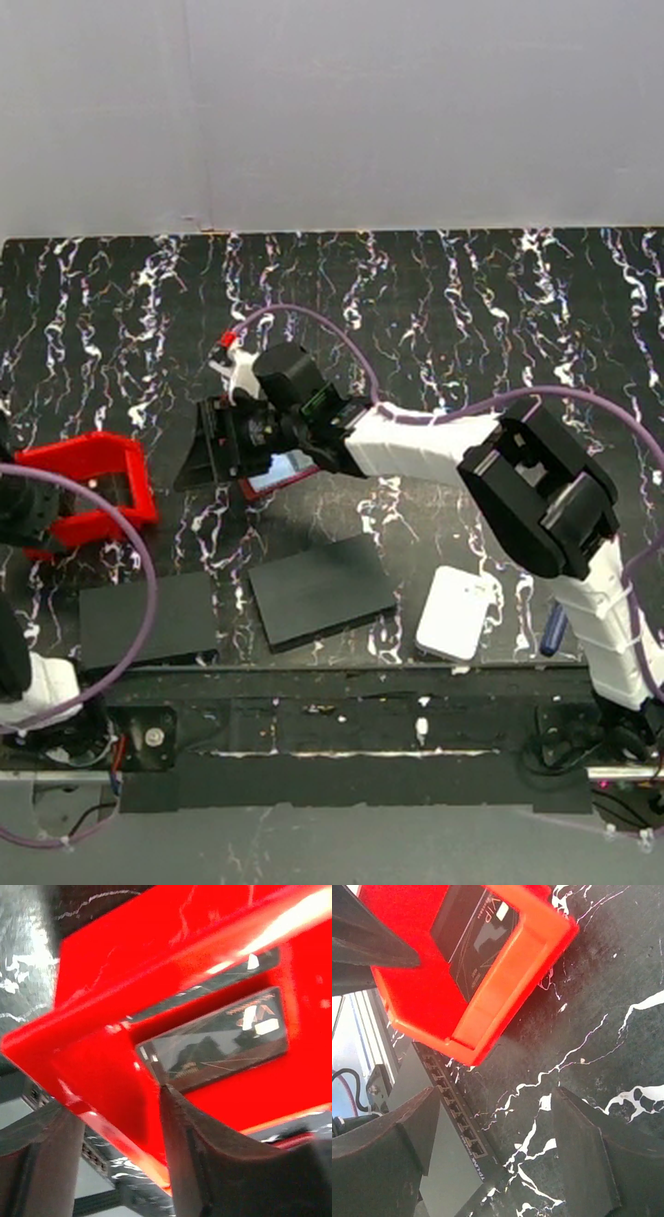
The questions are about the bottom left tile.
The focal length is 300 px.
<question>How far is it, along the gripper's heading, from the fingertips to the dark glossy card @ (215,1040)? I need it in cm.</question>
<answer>Approximately 3.6 cm.</answer>
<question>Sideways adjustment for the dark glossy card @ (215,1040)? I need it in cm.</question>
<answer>For the dark glossy card @ (215,1040): 5.5 cm right.</answer>
